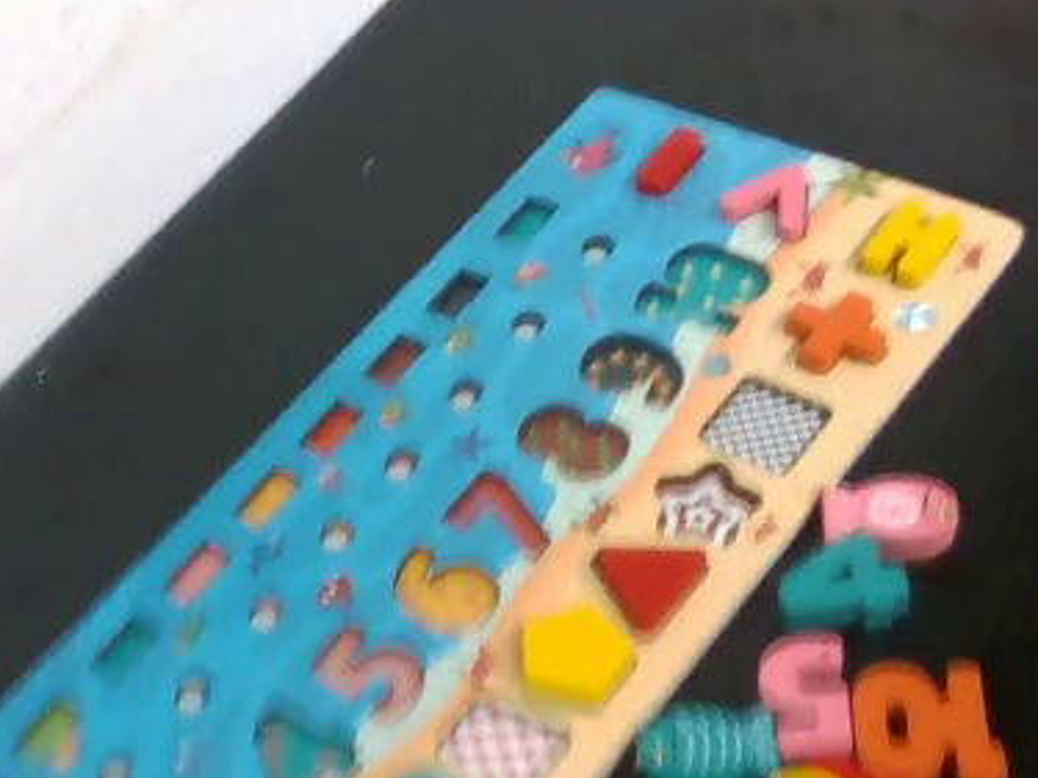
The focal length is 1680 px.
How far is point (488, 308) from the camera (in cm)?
62.4
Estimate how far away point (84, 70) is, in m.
0.646
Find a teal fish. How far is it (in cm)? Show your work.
Location: (698, 754)
Edges: (638, 753), (779, 753)
Apparent size = 779 - 638 = 141 px
Physical size ≈ 3.9 cm
Depth = focal length × physical size / apparent size = 1680 × 3.9 / 141 = 46.5 cm
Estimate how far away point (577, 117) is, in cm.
68.0
